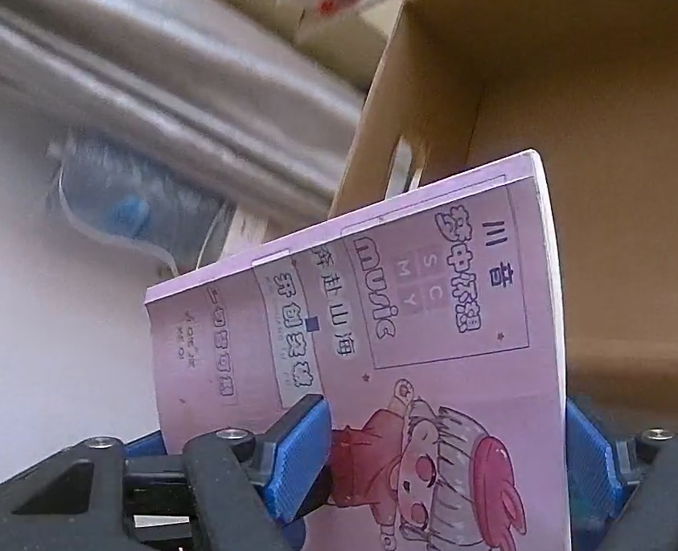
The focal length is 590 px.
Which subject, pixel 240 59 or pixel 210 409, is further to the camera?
pixel 240 59

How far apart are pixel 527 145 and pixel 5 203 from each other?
1.17m

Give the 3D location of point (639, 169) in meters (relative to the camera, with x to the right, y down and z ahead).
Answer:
(0.187, -0.068, 0.344)

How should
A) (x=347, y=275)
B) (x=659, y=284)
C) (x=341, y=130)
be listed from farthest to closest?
(x=341, y=130), (x=659, y=284), (x=347, y=275)

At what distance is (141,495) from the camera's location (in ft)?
0.30

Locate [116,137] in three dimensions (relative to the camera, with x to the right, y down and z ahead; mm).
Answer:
(-445, -266, 1117)

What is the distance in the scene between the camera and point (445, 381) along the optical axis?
13.1 cm

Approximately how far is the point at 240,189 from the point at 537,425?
116.4 centimetres

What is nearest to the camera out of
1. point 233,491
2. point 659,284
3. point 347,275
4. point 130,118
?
point 233,491

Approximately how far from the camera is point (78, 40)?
0.98 m

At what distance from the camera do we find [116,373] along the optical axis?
4.498ft

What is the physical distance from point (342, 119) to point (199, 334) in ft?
3.71

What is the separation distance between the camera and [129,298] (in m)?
1.39

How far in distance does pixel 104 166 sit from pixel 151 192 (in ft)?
0.38

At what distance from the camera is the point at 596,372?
21.3cm

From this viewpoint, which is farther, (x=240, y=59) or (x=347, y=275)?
(x=240, y=59)

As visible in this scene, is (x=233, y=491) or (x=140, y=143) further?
(x=140, y=143)

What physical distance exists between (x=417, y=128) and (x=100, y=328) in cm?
111.8

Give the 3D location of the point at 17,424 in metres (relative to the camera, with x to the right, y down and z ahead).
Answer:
(-0.750, 0.333, 1.222)

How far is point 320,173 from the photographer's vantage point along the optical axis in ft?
4.13

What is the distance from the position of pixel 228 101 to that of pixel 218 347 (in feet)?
3.46

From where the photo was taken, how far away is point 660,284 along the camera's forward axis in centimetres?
30.7

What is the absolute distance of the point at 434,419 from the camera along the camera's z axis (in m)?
0.13
